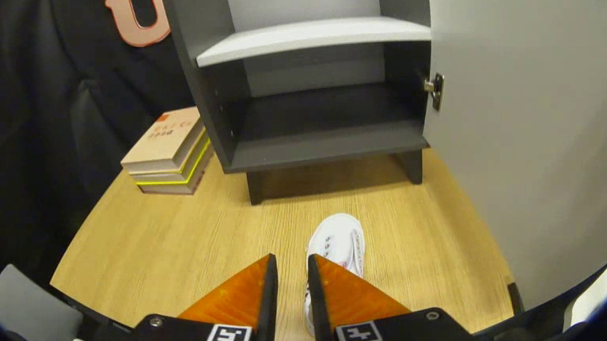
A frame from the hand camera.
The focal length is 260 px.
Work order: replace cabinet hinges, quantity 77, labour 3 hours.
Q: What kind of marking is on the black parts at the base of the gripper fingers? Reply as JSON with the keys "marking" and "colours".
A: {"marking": "square printed tags", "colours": ["black", "white"]}
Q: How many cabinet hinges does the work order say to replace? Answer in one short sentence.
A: The work order says to replace 77 cabinet hinges.
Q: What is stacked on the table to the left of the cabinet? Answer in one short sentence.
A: It is a stack of books.
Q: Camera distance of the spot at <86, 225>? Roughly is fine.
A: 44 cm or so.
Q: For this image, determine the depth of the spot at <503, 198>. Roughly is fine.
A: It's 20 cm away.
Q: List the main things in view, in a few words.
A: Cabinet, books, white shoe, table, dark cloth, gripper fingers
